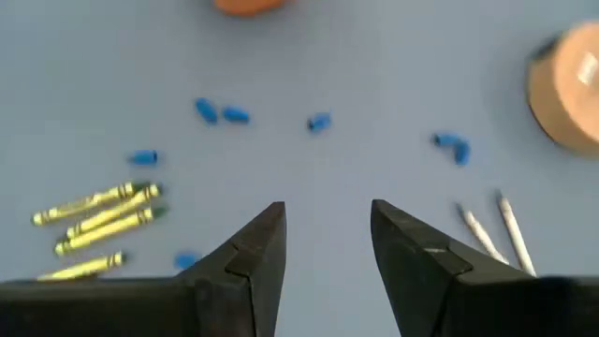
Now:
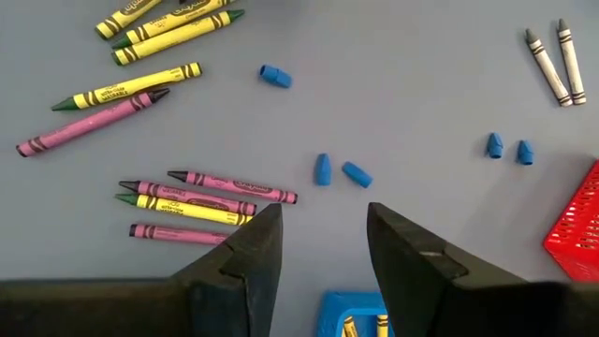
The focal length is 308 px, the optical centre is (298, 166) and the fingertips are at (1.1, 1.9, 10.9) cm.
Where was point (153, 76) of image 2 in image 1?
[83, 265]
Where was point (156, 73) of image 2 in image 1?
[84, 263]
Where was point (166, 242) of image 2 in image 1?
out of view
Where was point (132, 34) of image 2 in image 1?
[70, 230]
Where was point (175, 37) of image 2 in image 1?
[104, 232]
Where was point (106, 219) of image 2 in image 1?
out of view
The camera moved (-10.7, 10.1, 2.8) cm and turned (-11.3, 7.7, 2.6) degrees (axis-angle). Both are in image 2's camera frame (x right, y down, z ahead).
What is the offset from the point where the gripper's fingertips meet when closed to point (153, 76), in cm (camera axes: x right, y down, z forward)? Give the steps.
Match in image 1: (83, 265)
Lens distortion: small
With the camera's turn undone = (83, 265) rotated by (11.3, -7.7, -2.6) degrees = (31, 219)
Shift in y = 219 - 76 = 143 px
Pixels from centre = 219 - 166 = 53 px
Depth = (focal length * move down - pixels from centre * move ahead) / shift = (308 * 10.1 - 53 * 2.8) / 143 = (3110.8 - 148.4) / 143 = 2962.4 / 143 = 20.7 cm
Right of the camera ~ -9.9 cm
Down from the camera ~ -6.1 cm
Offset = (right, down, depth) - fingertips = (-9.9, -6.1, 20.7) - (1.1, 1.9, 10.9) = (-11.0, -8.0, 9.8) cm
Between the fingers? no
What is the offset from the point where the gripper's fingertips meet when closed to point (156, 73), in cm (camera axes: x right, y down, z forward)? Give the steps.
Match in image 1: (84, 263)
Lens distortion: small
With the camera's turn undone = (84, 263) rotated by (11.3, -7.7, -2.6) degrees = (32, 217)
Shift in y = 217 - 73 = 144 px
Pixels from centre = 217 - 166 = 51 px
Depth = (focal length * move down - pixels from centre * move ahead) / shift = (308 * 10.1 - 51 * 2.8) / 144 = (3110.8 - 142.8) / 144 = 2968 / 144 = 20.6 cm
Right of the camera = (x - centre x) * depth / focal length = (156 - 298) * 20.6 / 308 = -9.5 cm
Down from the camera = (y - centre y) * depth / focal length = (73 - 166) * 20.6 / 308 = -6.2 cm
Offset = (right, down, depth) - fingertips = (-9.5, -6.2, 20.6) - (1.1, 1.9, 10.9) = (-10.6, -8.1, 9.7) cm
Between the fingers? no
